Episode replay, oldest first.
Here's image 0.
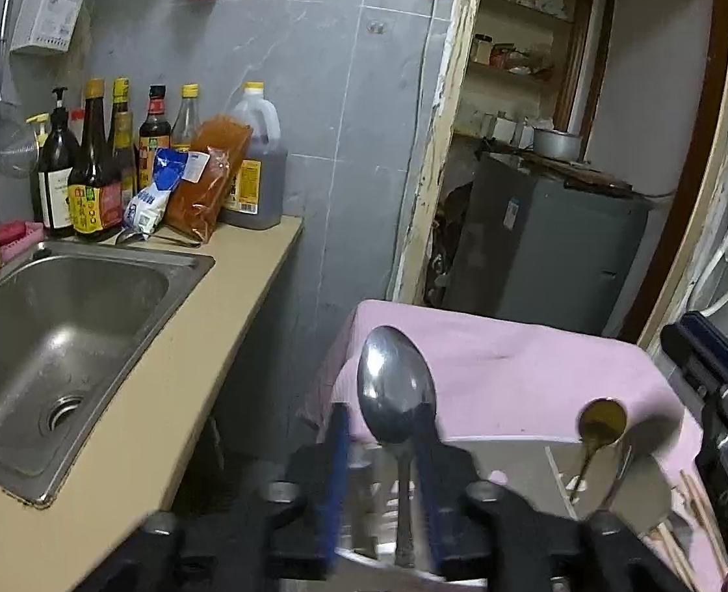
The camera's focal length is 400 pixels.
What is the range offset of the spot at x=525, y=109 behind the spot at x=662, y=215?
30.7 inches

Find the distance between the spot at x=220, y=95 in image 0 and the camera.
25.4 inches

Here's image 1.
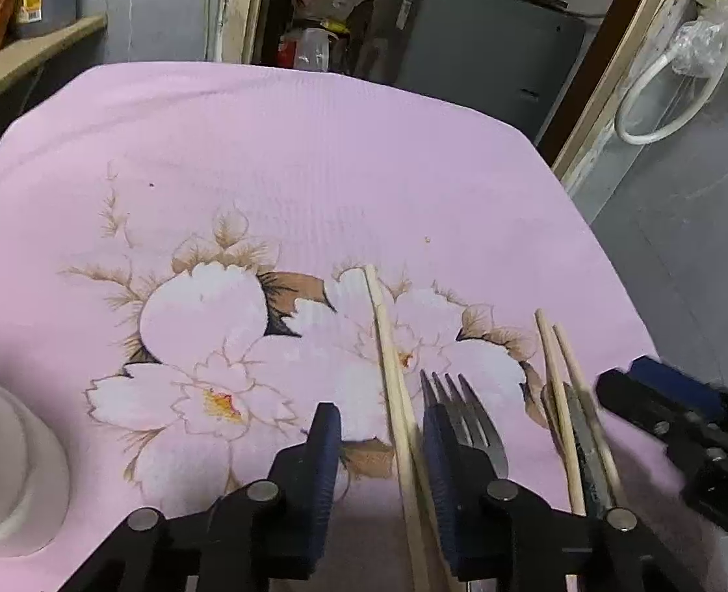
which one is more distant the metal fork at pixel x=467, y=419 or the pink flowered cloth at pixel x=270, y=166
The pink flowered cloth

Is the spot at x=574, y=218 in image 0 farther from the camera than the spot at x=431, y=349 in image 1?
Yes

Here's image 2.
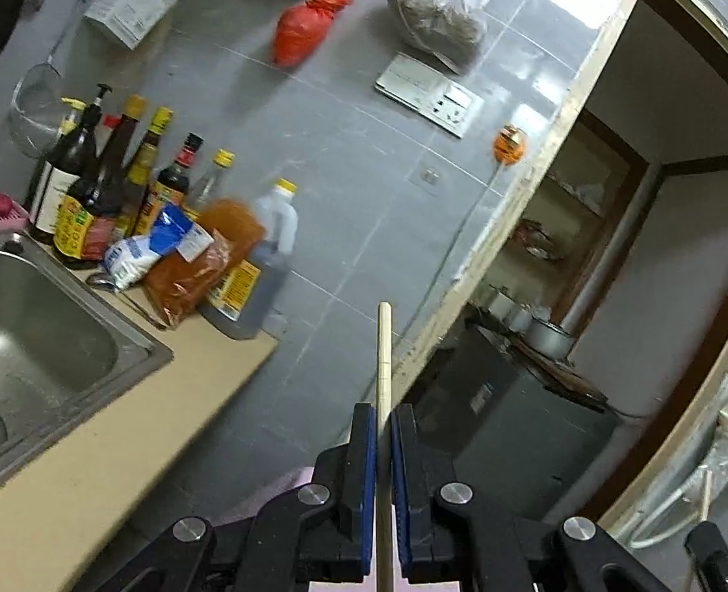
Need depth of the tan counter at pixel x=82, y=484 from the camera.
9.1 inches

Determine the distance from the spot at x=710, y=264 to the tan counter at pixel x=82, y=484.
66.4 inches

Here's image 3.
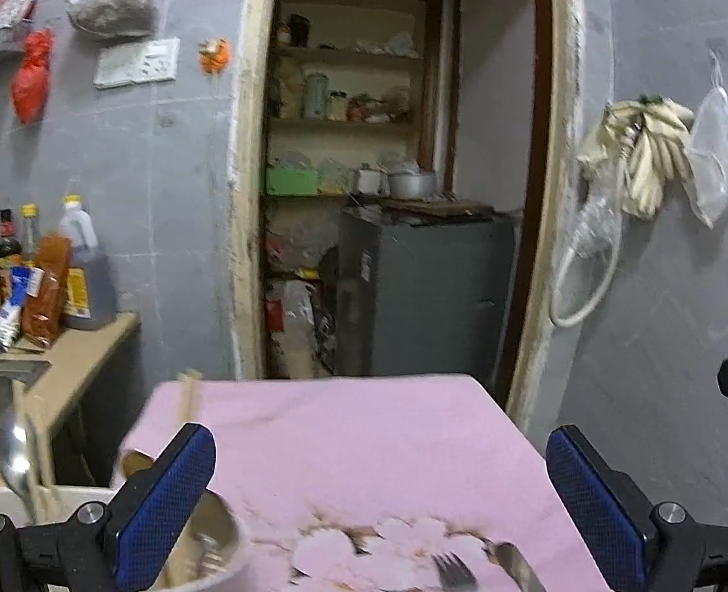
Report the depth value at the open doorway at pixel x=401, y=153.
82.1 inches

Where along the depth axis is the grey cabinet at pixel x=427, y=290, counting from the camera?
49.5 inches

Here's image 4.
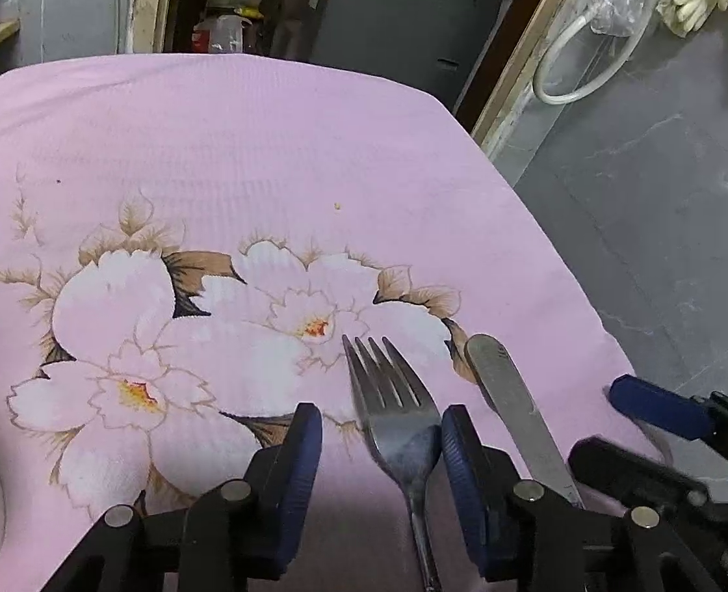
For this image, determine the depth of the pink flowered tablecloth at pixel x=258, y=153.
8.6 inches

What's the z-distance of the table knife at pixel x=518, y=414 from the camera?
6.1 inches

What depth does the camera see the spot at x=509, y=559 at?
2.3 inches

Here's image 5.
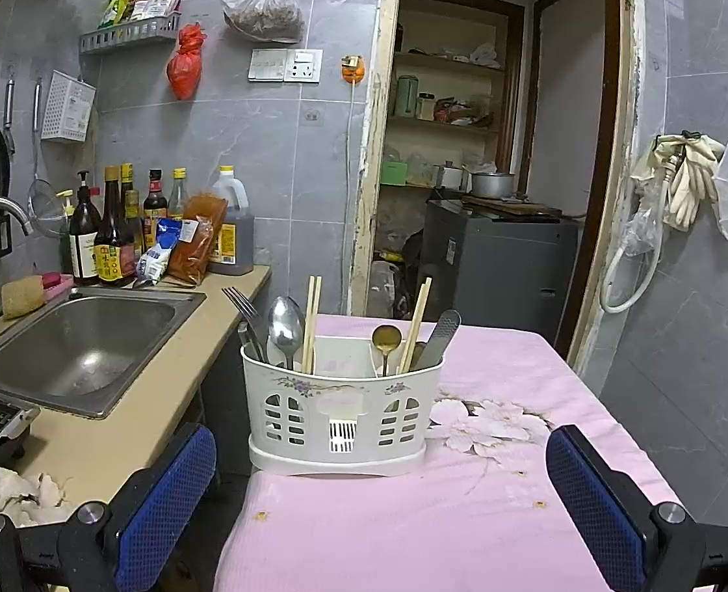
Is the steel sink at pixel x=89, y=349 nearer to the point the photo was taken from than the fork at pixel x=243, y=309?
No

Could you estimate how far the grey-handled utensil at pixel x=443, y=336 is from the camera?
14.7 inches

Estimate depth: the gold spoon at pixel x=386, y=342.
15.5 inches

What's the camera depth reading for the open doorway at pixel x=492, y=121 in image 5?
82.3 inches

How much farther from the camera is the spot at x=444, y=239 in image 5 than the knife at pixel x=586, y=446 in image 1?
54.6 inches

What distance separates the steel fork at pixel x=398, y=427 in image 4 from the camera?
5.2 inches

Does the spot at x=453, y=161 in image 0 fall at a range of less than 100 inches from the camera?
Yes

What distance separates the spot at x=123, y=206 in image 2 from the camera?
20.8 inches

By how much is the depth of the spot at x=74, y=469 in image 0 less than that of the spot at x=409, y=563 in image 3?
2.0 inches

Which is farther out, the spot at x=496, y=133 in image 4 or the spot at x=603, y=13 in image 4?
The spot at x=496, y=133 in image 4

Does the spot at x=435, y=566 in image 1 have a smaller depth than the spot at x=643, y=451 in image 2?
Yes

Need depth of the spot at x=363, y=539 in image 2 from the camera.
2.7 inches

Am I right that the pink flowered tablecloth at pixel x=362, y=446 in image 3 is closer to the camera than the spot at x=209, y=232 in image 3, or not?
Yes

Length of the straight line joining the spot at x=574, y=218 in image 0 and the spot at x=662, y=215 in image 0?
13.9 inches

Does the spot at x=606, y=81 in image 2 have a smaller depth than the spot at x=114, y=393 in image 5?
No

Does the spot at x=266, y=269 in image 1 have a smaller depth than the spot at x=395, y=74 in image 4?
Yes

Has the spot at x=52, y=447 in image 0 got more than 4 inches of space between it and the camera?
Yes

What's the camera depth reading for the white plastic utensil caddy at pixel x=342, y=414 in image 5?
13.6 inches

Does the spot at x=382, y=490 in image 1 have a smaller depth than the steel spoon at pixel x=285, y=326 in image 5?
Yes

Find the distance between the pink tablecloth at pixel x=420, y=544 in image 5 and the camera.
11.7 inches

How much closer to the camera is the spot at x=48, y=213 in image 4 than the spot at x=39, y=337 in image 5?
17.6 inches

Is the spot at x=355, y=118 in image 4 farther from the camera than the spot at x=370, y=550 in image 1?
Yes

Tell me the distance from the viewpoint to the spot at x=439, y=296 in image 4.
7.5 inches

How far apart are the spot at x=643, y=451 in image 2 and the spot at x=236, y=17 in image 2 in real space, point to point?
53.8 inches

